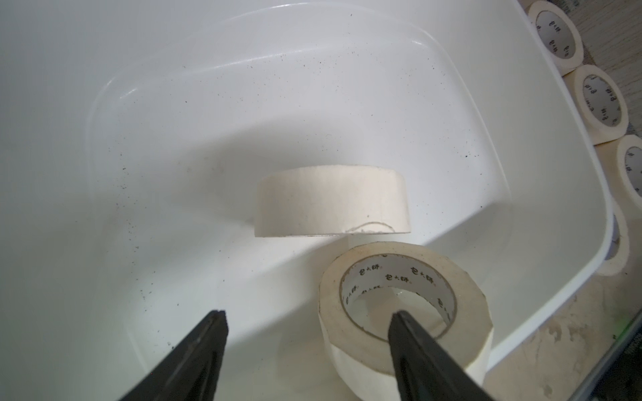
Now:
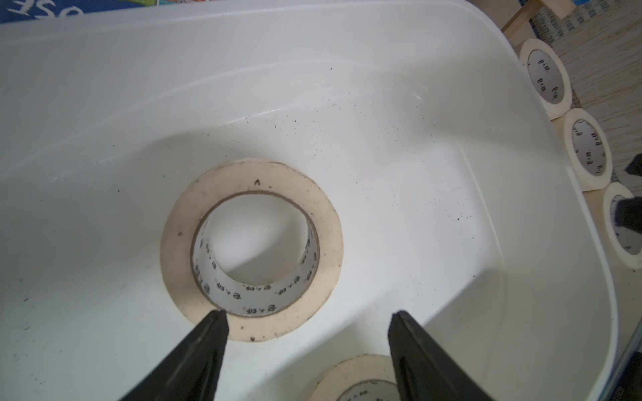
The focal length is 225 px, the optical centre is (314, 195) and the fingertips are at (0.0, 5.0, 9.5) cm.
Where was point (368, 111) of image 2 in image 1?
[384, 60]
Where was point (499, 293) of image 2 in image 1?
[505, 221]
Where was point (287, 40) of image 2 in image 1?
out of view
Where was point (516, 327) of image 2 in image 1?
[519, 245]
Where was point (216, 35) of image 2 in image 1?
out of view
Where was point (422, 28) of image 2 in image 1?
out of view
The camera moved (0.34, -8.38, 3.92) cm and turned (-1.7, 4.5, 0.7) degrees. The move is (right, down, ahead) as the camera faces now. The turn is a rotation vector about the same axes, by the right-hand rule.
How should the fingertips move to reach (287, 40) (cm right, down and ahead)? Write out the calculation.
In image 1: out of view, so can't triangulate
Depth ≈ 14.8 cm
Right of the camera ≈ -1.8 cm
Down from the camera ≈ -9.6 cm
Offset = (right, down, depth) - fingertips = (-1.8, -9.6, 14.8) - (0.0, 5.0, 9.5) = (-1.8, -14.6, 5.3) cm
If I closed now, would that point be between the fingertips? no
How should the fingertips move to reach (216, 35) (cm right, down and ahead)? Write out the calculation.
In image 1: out of view, so can't triangulate
Depth ≈ 12.4 cm
Right of the camera ≈ -5.4 cm
Down from the camera ≈ -8.3 cm
Offset = (right, down, depth) - fingertips = (-5.4, -8.3, 12.4) - (0.0, 5.0, 9.5) = (-5.4, -13.3, 2.9) cm
If I closed now, would that point be between the fingertips? no
